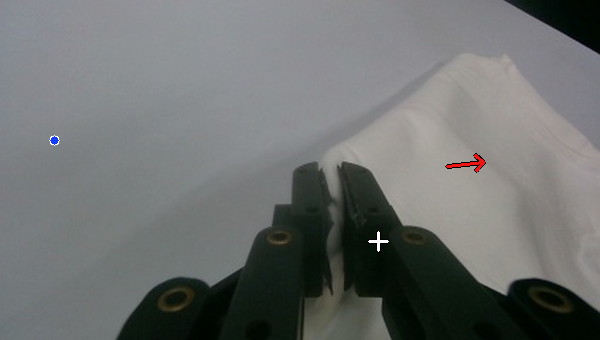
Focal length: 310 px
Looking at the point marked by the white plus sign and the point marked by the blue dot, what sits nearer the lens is the point marked by the white plus sign.
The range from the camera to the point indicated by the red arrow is 21.7 centimeters.
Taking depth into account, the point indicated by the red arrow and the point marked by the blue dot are 25.6 centimeters apart.
